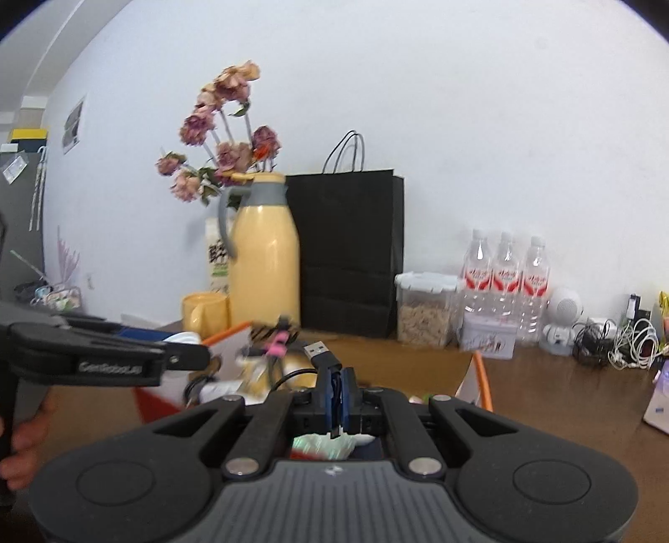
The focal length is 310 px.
Operator: what is distance of the point at <531, 387> to the camera
Use a full sentence.
Robot: From the lens, the point at <531, 387> is about 0.399 m away.
Operator: Depth estimate for the point at <545, 408>, please. Use a full sentence.
Robot: Looking through the camera, the point at <545, 408> is about 0.338 m away.
Operator: Compared with the point at <565, 116>, is the point at <289, 41> closer to the camera? Reply YES or NO.
Robot: NO
